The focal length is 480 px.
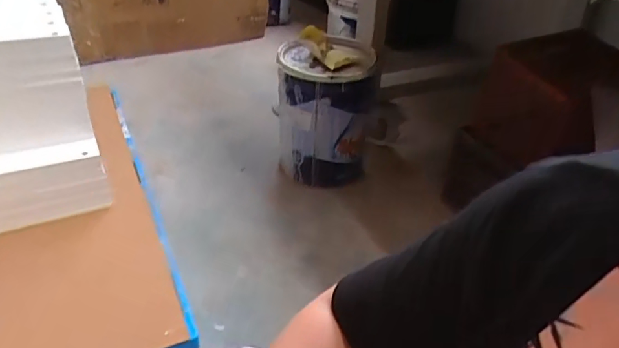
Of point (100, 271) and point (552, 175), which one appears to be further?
point (100, 271)

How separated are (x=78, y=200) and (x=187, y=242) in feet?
0.871

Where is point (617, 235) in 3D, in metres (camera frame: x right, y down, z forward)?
(0.142, 0.028, 0.222)

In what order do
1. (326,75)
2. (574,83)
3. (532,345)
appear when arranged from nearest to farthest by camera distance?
(532,345) → (574,83) → (326,75)

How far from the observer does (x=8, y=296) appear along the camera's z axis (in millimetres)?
998

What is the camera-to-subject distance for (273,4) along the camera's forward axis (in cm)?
236.6

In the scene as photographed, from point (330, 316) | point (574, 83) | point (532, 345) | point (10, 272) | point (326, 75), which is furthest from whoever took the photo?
point (326, 75)

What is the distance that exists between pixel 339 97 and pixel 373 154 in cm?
27.0

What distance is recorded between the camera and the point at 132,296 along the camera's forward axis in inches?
40.22

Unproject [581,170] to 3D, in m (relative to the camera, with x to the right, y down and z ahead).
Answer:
(0.140, -0.002, 0.248)

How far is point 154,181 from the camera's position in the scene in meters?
1.595

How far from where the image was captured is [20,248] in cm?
103.5

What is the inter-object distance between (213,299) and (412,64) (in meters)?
1.106

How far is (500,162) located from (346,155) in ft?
1.435

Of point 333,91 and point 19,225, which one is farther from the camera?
point 333,91

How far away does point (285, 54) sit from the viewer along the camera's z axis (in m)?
1.378

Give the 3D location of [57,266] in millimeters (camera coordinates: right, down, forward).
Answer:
(-532, 195, 1032)

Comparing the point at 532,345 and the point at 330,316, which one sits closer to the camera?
the point at 532,345

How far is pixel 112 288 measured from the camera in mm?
1035

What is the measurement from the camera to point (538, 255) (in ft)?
0.797

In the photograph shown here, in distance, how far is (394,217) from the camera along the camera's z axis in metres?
1.427

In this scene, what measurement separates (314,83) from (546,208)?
3.539 feet

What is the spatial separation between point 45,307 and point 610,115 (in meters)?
1.347
